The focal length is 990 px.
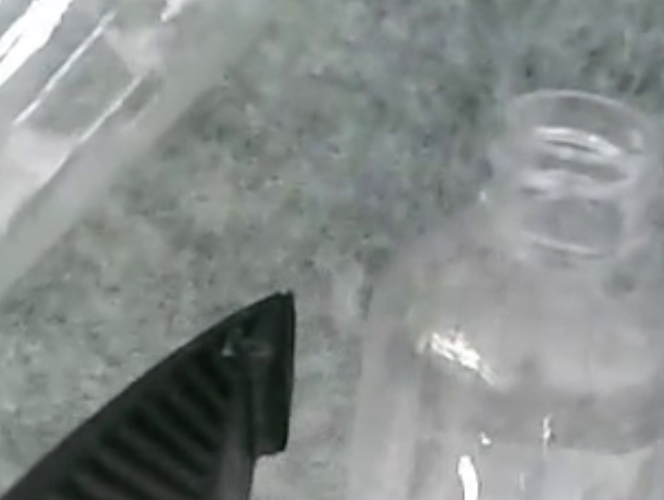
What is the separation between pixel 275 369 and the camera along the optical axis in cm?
12.4

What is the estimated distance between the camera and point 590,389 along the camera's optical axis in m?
0.158

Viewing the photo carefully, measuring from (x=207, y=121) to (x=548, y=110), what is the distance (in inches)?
1.93

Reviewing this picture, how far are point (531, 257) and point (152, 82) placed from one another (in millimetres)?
62

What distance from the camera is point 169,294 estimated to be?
160 millimetres

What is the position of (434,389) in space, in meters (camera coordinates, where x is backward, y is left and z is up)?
(-0.158, -0.016, -0.022)

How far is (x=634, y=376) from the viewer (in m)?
0.156

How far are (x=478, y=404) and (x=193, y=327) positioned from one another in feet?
0.155

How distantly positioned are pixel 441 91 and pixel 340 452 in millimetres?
65

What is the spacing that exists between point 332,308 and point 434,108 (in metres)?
0.038

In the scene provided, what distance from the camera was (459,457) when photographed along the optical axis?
0.525 ft

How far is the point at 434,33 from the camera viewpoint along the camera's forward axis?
0.133 metres

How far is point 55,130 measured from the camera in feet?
0.483

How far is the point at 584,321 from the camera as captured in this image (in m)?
0.153

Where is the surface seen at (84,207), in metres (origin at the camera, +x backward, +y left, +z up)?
(-0.153, 0.038, 0.007)

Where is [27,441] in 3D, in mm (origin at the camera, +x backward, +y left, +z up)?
(-179, 52, -33)

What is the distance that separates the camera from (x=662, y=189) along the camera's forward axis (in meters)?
0.140

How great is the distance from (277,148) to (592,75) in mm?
46
